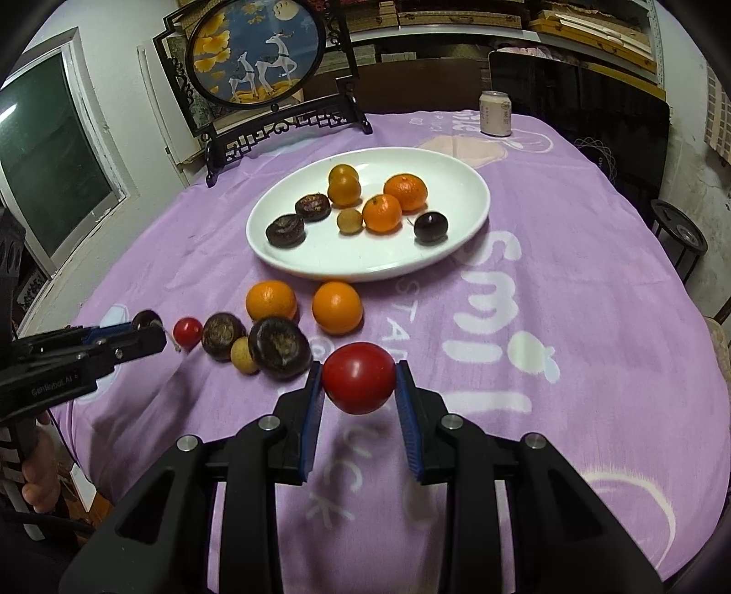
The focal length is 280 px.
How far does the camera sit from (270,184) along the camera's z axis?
1.392 feet

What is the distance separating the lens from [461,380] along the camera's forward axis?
16.1 cm

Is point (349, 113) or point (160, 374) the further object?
point (349, 113)

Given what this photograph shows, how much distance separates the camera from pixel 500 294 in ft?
0.646

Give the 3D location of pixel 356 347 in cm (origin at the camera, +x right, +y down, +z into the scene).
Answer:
(-0.2, 2.0, 11.4)

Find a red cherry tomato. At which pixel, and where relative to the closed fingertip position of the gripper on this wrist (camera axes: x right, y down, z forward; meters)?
[358, 379], offset (-0.003, -0.006, -0.025)

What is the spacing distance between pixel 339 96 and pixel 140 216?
3.890ft

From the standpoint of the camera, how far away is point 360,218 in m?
0.263

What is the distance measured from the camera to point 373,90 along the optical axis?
39.23 inches

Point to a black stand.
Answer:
(256, 63)

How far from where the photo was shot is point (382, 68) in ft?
3.005

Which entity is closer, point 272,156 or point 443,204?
point 443,204

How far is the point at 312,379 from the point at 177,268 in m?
0.313

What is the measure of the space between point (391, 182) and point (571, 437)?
0.882ft

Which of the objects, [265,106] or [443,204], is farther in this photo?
[265,106]

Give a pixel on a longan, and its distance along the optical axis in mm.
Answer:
(242, 357), 185 mm

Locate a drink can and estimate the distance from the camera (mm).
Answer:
(495, 113), 400 mm

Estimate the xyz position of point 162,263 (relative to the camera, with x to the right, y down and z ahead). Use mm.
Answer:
(-291, -50, 333)

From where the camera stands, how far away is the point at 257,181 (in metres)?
0.455

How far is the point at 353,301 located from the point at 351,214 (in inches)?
4.26

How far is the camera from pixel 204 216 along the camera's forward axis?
40.5 centimetres
